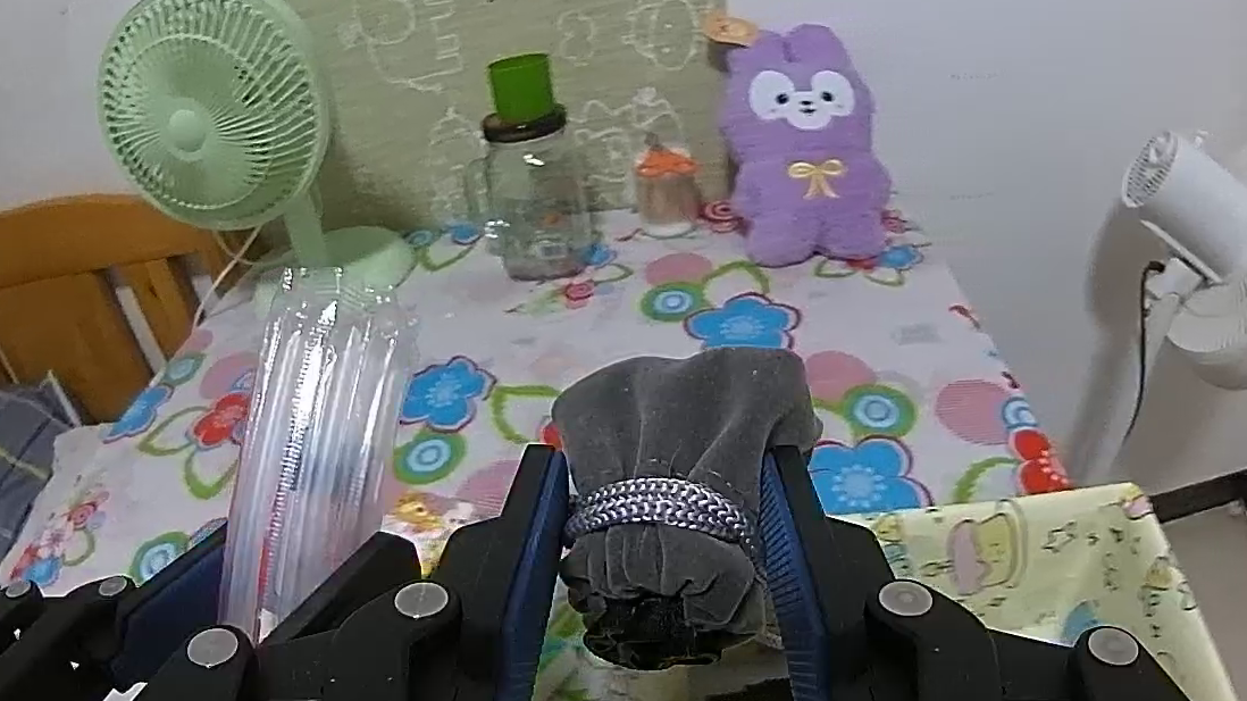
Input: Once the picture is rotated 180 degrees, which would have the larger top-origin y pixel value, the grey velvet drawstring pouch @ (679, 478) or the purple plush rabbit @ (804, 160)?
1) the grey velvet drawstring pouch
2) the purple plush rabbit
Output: 2) the purple plush rabbit
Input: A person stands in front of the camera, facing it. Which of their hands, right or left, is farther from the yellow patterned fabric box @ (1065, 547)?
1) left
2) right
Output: 2) right
